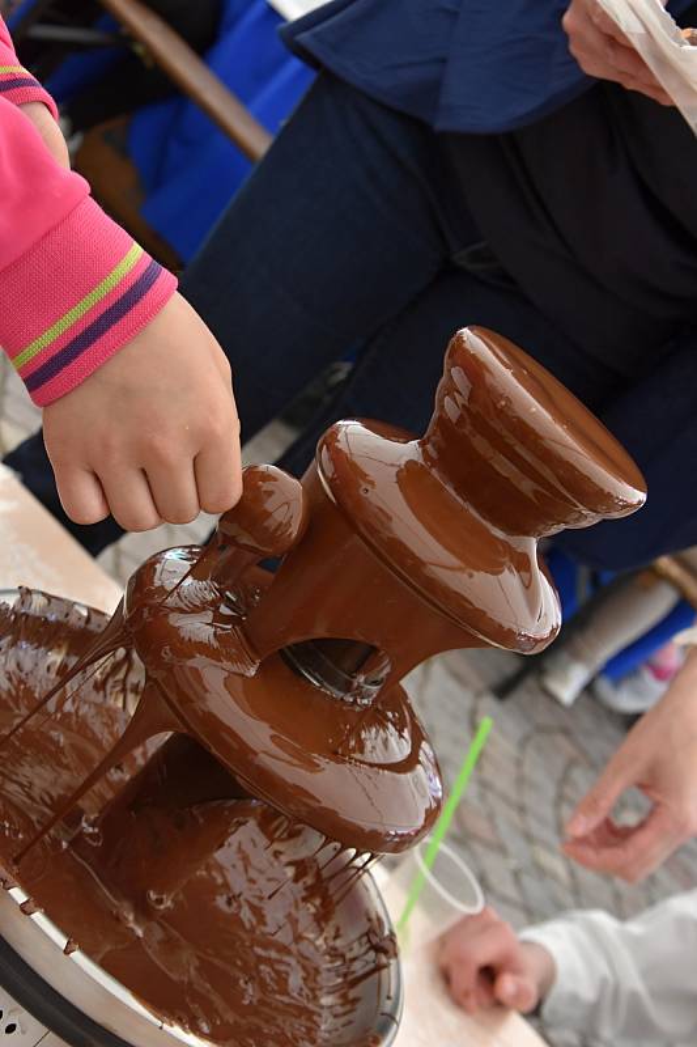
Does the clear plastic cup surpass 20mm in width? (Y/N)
Y.
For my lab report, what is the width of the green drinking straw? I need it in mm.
6mm or so.
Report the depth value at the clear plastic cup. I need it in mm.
Roughly 934mm.
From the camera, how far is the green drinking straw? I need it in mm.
Somewhere near 913mm.
